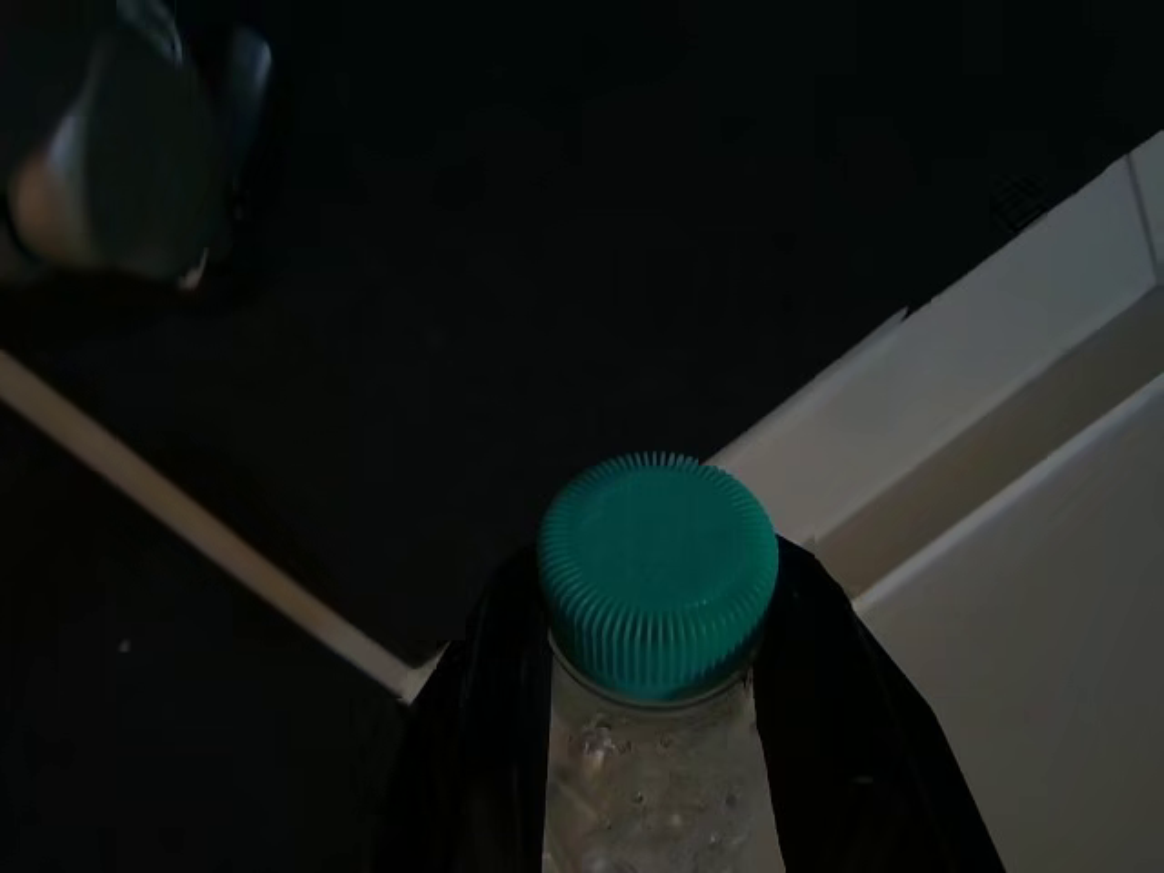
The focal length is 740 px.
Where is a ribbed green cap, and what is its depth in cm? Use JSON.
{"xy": [657, 546], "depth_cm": 8.6}
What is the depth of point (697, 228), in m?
0.549
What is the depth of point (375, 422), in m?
0.555
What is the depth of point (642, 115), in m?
0.516
